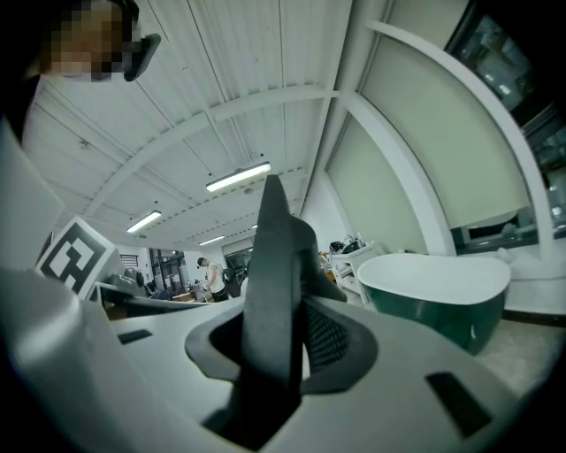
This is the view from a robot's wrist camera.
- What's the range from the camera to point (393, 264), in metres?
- About 1.170 metres
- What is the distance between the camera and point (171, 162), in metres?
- About 1.584 metres
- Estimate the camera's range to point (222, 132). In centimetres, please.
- About 153.4 centimetres
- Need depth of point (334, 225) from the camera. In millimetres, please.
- About 2978 millimetres
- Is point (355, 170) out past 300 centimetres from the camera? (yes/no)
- No
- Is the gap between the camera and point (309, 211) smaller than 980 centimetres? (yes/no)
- Yes
